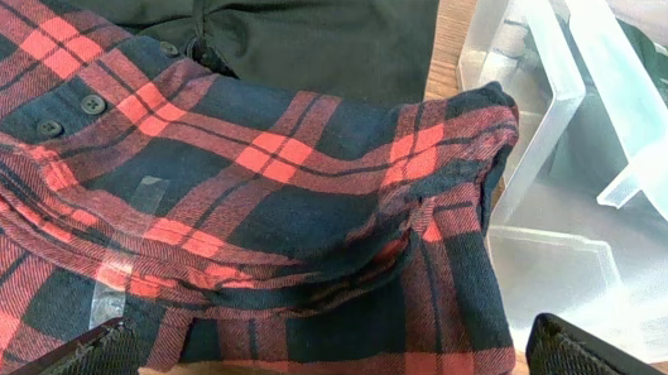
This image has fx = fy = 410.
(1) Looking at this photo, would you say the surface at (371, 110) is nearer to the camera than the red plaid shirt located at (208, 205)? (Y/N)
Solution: N
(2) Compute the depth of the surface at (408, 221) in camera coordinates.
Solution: approx. 17.4 cm
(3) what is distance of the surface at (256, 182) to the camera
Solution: approx. 20.2 cm
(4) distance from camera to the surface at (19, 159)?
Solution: approx. 17.4 cm
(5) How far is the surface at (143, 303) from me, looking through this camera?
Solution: approx. 15.8 cm
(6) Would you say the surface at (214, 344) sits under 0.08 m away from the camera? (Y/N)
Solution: N
